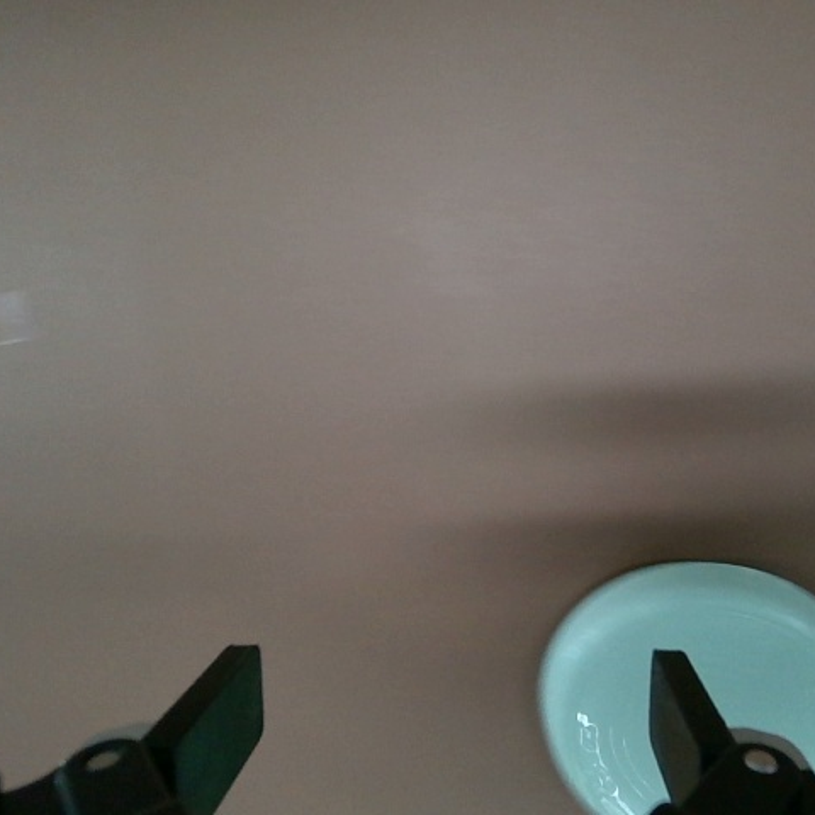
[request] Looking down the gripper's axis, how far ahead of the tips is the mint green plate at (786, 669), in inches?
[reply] 7.1 inches
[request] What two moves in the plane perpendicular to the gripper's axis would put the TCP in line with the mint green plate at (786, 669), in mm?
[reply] Right: 165 millimetres, then down: 91 millimetres
